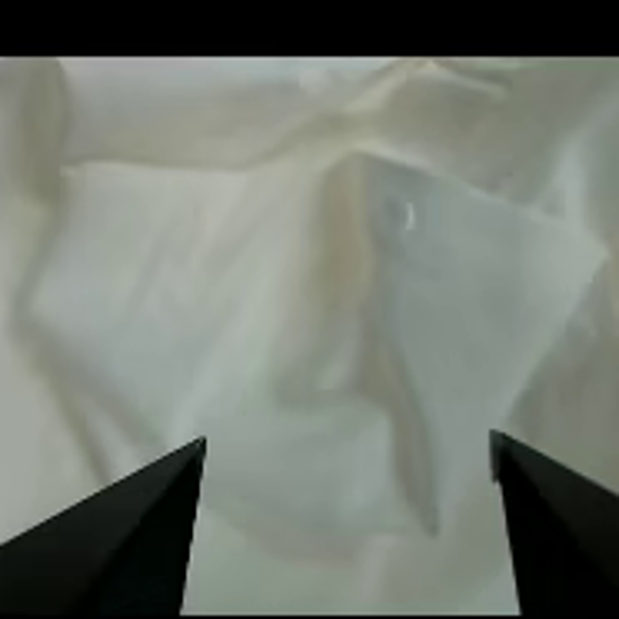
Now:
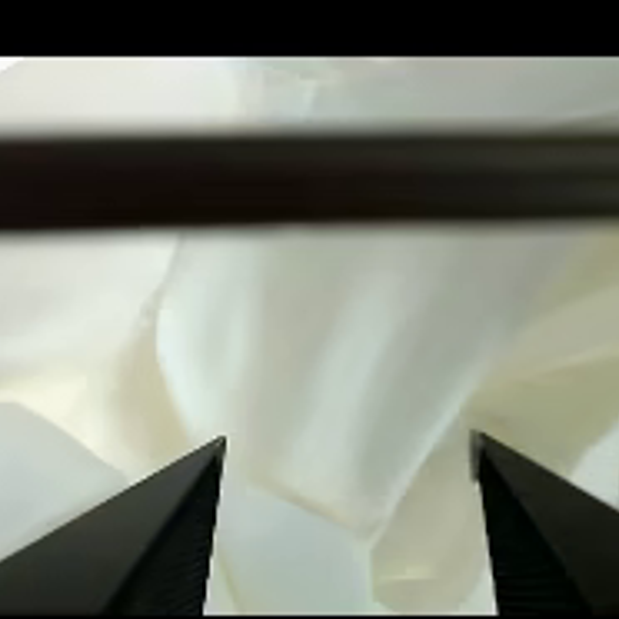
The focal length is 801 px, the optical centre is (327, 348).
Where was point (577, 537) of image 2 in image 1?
on the gripper
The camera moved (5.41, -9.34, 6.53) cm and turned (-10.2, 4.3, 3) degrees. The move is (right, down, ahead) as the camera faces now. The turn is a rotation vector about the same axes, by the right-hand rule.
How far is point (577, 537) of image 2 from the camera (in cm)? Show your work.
Same point in image 1: it moves with the camera, so can't triangulate
Depth ≈ 8.2 cm
